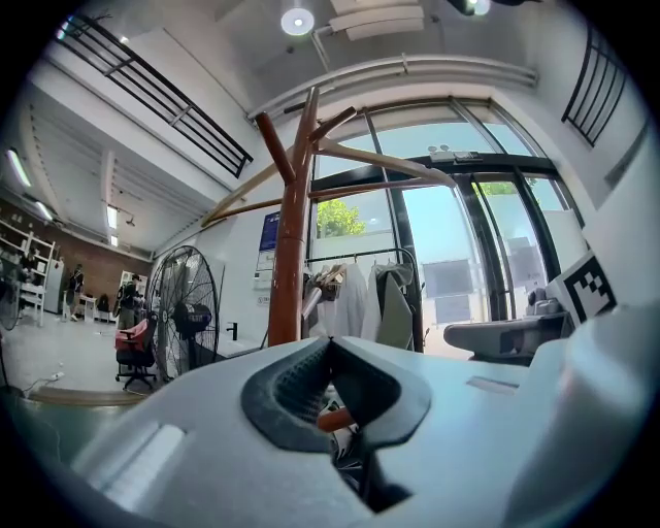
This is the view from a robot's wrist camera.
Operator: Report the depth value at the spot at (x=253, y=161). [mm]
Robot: Looks like 2349 mm.
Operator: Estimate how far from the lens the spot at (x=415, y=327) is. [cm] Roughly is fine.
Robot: It's about 82 cm away.
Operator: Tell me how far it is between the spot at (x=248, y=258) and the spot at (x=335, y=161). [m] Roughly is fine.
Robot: ~1.74 m
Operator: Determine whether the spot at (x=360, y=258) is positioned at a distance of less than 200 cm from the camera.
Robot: yes
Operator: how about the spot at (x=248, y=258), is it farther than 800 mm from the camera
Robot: yes
